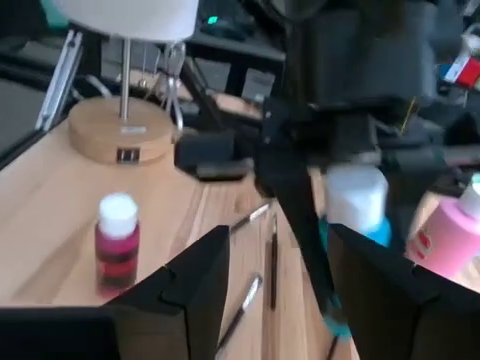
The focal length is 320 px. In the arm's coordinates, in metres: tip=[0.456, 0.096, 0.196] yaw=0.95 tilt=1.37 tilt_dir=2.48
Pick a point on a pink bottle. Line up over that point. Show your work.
Pink bottle: at (457, 230)
Where the gripper would land: below the image
Gap right in the image ≈ 0.188 m
Gap up in the image ≈ 0.133 m
Image right, in the arm's axes = (cos(yaw), sin(yaw)) = (cos(0.95), sin(0.95)) = (0.582, 0.813)
Image up, in the arm's axes = (-sin(yaw), cos(yaw)) = (-0.813, 0.582)
Move = gap right × image right + gap up × image up = 0.188 × (0.582, 0.813) + 0.133 × (-0.813, 0.582) = (0.001, 0.230) m
Target = tip + move = (0.456, 0.096) + (0.001, 0.230) = (0.457, 0.326) m
Distance to move = √(0.001² + 0.230²) = 0.230 m
Lined up to begin with (within 0.02 m)? 0.230 ≥ 0.02, so no
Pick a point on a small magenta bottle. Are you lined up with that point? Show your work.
Small magenta bottle: at (119, 224)
Where the gripper would land: below the image
Gap right in the image ≈ -0.089 m
Gap up in the image ≈ 0.101 m
Image right, in the arm's axes = (cos(yaw), sin(yaw)) = (cos(0.95), sin(0.95)) = (0.582, 0.813)
Image up, in the arm's axes = (-sin(yaw), cos(yaw)) = (-0.813, 0.582)
Move = gap right × image right + gap up × image up = -0.089 × (0.582, 0.813) + 0.101 × (-0.813, 0.582) = (-0.134, -0.014) m
Target = tip + move = (0.456, 0.096) + (-0.134, -0.014) = (0.322, 0.082) m
Distance to move = √((-0.134)² + (-0.014)²) = 0.135 m
Lined up (within 0.02 m)? 0.135 ≥ 0.02, so no
